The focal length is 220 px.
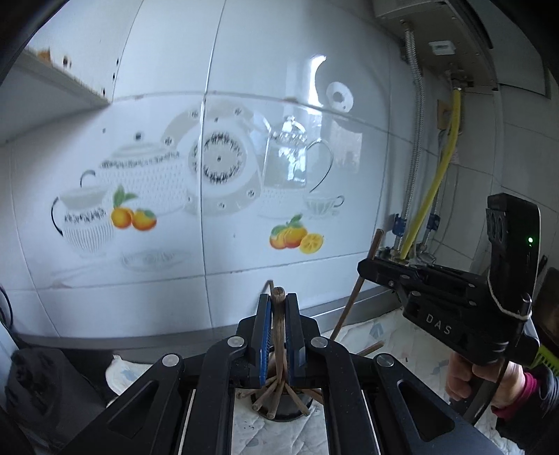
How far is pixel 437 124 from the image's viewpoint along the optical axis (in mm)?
397

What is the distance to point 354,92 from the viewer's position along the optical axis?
0.28m

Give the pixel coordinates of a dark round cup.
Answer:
(280, 410)

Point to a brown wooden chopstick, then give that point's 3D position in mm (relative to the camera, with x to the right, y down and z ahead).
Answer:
[278, 326], at (-1, 49, 121)

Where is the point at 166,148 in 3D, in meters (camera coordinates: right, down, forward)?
(-0.136, -0.114, 0.215)

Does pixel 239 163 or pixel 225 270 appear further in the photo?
pixel 225 270

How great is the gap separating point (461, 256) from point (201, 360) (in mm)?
701

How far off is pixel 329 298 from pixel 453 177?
1.717ft

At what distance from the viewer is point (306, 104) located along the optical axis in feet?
0.86

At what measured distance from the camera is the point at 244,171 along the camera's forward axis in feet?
0.88

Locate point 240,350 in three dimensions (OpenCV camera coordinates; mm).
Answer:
(-15, 41, 75)

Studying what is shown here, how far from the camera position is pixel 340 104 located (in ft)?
0.93

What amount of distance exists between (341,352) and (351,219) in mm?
336

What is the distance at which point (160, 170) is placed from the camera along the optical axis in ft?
0.73

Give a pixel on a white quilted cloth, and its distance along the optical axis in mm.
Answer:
(377, 336), 462 mm

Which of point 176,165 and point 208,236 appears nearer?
point 176,165

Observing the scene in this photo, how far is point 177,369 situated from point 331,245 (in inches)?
13.73

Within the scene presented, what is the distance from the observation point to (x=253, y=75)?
8.57 inches

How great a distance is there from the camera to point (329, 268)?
0.40 meters

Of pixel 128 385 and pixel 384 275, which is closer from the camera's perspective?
pixel 384 275
